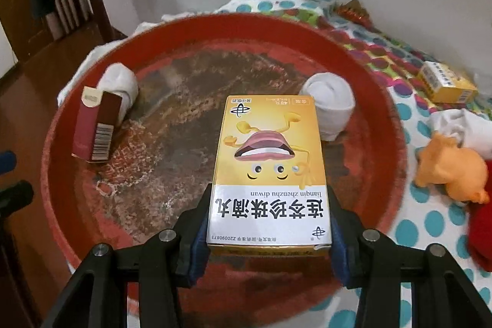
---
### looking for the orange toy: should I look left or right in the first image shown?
right

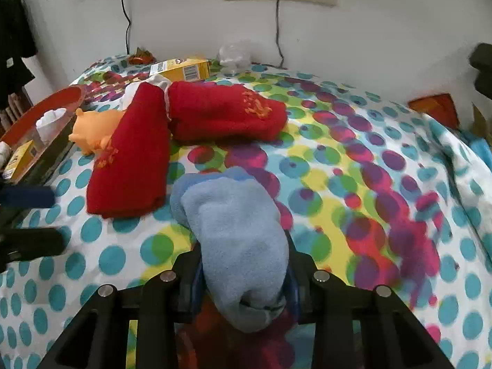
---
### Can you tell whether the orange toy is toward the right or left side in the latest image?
left

